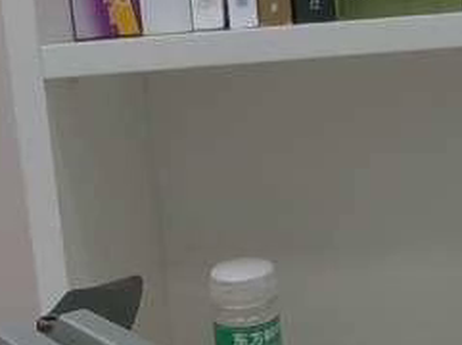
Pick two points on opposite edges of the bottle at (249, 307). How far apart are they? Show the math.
Actual span ≈ 3.6 cm
Opposite edges: (215, 311), (276, 305)
Apparent span = √((276 - 215)² + (311 - 305)²) = 61 px
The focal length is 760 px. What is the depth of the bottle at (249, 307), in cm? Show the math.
Distance from the camera = focal length × actual span / apparent span = 760 × 3.6 / 61 = 44.9 cm
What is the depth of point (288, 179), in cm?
65.7
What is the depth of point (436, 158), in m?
0.649
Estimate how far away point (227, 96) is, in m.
0.650
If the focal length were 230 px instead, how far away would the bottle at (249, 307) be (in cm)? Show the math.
Distance from the camera = focal length × actual span / apparent span = 230 × 3.6 / 61 = 13.6 cm
